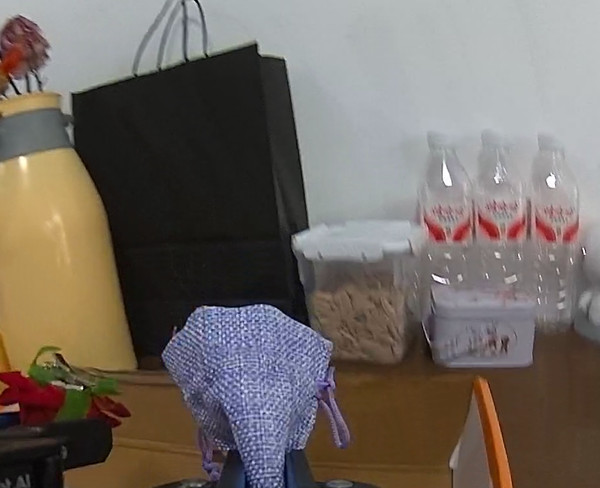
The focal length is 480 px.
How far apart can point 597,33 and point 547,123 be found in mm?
145

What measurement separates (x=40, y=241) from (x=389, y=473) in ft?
1.17

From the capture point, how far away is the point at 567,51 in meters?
0.48

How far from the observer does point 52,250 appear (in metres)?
0.41

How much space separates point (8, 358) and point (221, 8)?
48.7 cm

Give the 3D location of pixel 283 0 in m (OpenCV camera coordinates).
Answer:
(-0.014, -0.304, 0.547)

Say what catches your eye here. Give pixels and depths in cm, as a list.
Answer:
- purple pouch (255, 371): 12.3 cm

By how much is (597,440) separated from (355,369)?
241mm

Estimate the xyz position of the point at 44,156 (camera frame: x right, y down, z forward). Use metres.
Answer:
(-0.240, -0.095, 0.416)

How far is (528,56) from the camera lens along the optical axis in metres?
0.50

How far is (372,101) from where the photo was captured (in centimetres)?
55.1

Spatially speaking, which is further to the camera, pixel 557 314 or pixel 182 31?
pixel 182 31

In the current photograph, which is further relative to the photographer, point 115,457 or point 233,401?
point 115,457

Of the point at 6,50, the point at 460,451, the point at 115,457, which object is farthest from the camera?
the point at 6,50

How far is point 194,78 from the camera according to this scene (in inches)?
18.88

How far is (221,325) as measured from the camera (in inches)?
5.04

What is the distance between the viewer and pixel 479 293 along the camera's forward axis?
0.47 m

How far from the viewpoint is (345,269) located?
0.46 meters
